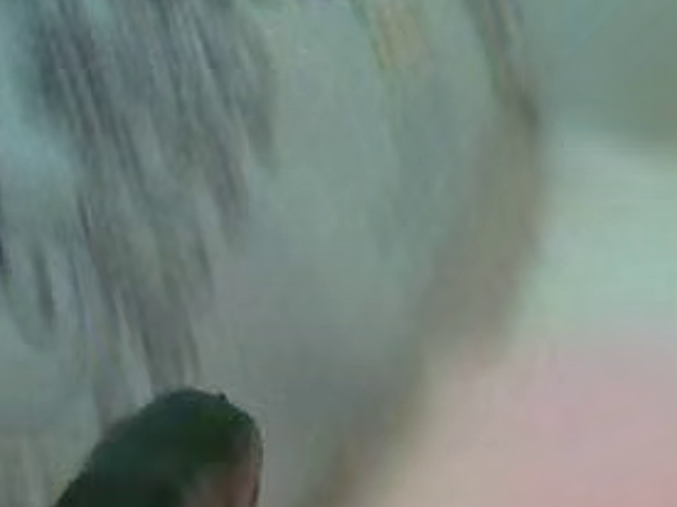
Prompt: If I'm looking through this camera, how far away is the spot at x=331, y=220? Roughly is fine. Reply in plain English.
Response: About 41 cm.

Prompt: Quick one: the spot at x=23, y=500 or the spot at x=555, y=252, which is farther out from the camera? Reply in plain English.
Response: Looks like the spot at x=555, y=252.

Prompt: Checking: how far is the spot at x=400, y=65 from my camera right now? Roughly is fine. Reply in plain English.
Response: Its depth is about 59 cm.

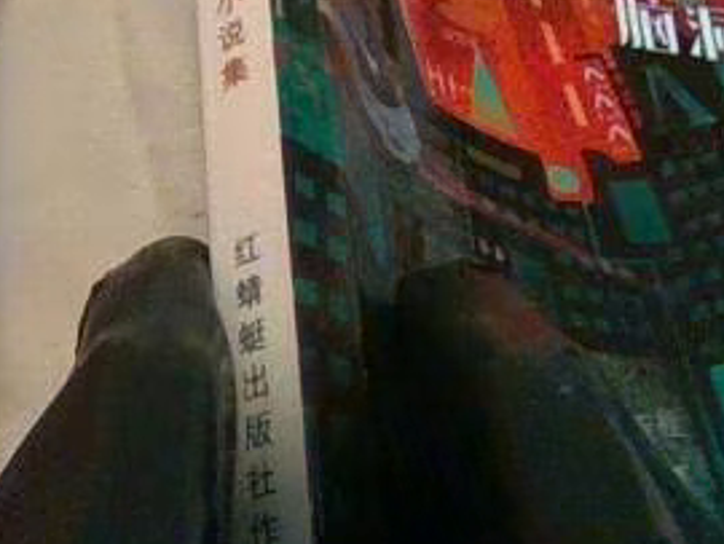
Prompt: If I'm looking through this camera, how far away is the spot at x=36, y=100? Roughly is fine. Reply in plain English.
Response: About 16 cm.

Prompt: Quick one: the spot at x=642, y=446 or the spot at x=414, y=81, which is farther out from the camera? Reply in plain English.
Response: Looks like the spot at x=414, y=81.

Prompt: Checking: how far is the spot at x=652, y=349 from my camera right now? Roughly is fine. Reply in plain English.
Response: Its depth is about 13 cm.

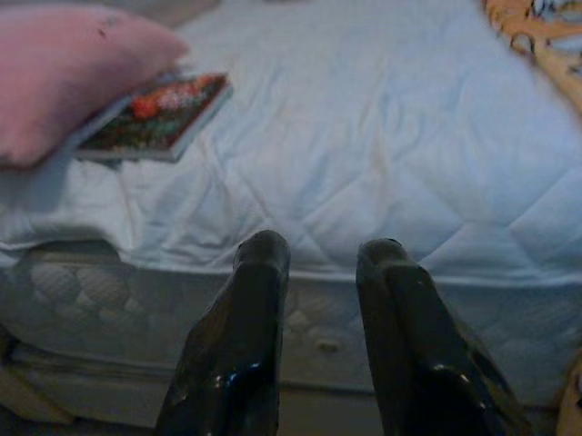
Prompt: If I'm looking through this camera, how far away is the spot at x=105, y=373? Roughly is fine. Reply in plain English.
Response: About 58 cm.

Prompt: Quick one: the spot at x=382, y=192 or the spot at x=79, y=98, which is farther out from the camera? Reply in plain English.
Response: Looks like the spot at x=79, y=98.

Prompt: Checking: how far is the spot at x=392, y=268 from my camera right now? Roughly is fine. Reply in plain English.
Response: Its depth is about 8 cm.

